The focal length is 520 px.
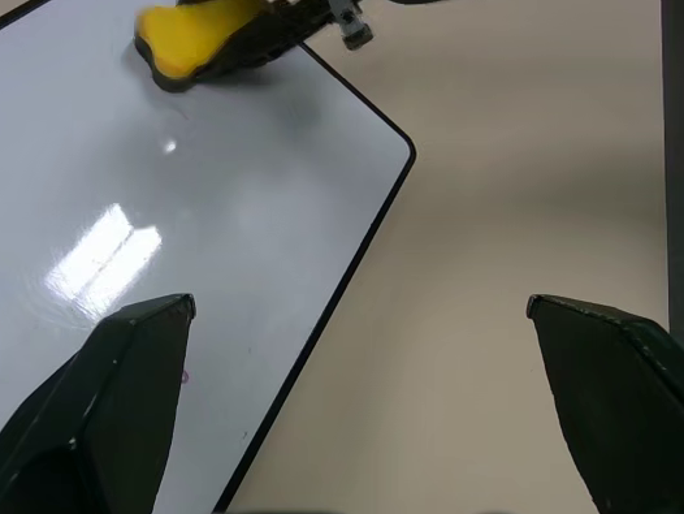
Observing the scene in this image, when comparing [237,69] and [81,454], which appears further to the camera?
[237,69]

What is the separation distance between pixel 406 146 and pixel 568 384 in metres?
0.252

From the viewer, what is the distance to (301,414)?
0.222m

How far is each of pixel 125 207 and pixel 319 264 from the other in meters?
0.094

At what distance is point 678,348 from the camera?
7.2 centimetres

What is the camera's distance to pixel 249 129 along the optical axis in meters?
0.257

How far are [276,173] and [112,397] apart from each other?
0.205 meters

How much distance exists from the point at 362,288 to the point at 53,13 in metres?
0.189

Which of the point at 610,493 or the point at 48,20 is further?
the point at 48,20

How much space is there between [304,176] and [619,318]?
0.207m

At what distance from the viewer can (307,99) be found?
28.6 cm

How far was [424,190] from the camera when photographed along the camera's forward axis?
319mm

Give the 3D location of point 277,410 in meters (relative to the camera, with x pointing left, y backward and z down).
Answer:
(0.027, -0.215, 0.065)

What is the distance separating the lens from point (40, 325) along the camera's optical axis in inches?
6.81

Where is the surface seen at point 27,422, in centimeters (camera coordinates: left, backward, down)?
(3.7, -5.8, 2.0)

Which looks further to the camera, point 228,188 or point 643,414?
point 228,188

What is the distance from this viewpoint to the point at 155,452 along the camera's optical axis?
0.253 feet

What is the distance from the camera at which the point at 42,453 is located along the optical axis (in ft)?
0.183

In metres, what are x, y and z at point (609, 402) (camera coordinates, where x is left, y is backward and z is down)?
(-0.040, -0.077, 0.022)

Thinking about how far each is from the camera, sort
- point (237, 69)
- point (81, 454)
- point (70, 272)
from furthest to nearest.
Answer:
point (237, 69)
point (70, 272)
point (81, 454)

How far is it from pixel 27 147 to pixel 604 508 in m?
0.213

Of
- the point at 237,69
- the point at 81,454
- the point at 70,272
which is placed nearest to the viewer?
the point at 81,454

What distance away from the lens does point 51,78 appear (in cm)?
20.7
